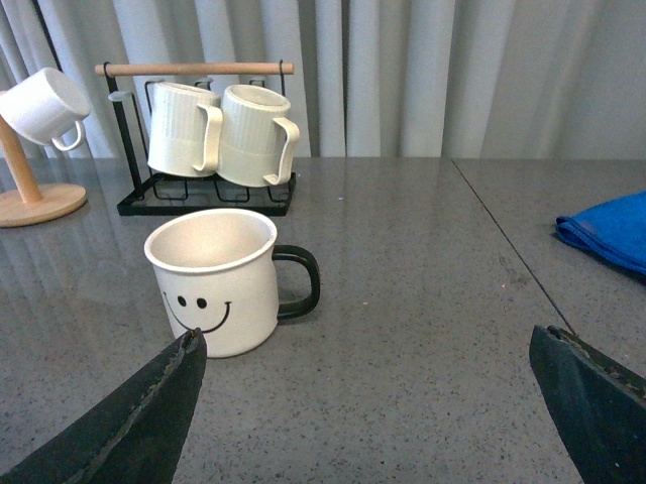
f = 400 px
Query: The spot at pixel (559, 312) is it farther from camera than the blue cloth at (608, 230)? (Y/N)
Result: N.
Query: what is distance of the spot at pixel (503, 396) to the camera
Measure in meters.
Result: 0.274 meters.
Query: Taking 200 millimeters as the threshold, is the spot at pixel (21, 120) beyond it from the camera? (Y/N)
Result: Y.
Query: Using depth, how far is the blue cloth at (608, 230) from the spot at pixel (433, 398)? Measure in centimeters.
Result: 30.9 centimeters.
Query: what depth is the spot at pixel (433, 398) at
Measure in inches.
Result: 10.7 inches.
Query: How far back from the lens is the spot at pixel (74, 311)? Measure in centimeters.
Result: 36.2 centimeters.
